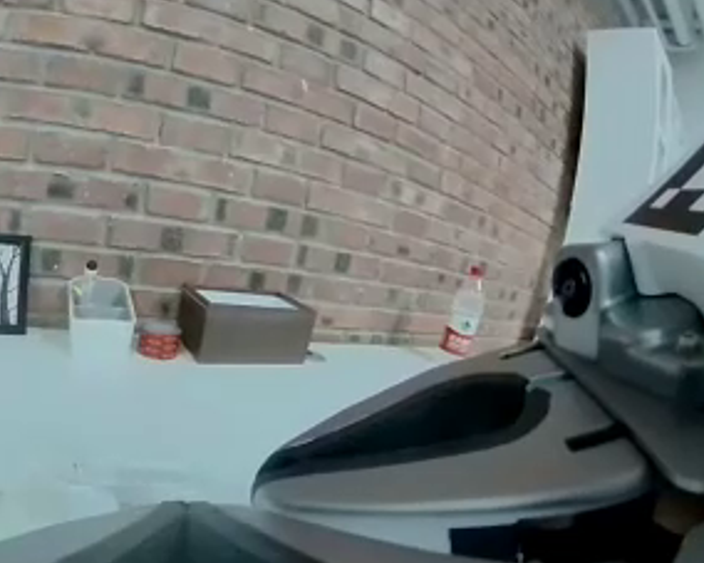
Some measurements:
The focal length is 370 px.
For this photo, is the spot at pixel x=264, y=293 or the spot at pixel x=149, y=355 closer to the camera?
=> the spot at pixel x=149, y=355
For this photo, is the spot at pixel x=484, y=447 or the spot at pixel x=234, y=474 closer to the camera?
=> the spot at pixel x=484, y=447
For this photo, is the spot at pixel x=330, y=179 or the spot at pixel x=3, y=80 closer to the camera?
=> the spot at pixel x=3, y=80
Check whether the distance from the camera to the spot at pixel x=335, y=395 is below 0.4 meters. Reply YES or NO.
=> NO
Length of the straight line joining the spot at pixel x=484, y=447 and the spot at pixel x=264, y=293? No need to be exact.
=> approx. 0.64 meters
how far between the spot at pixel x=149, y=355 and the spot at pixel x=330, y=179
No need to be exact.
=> approx. 0.48 meters
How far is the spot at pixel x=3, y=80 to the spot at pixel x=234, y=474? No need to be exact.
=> approx. 0.60 meters
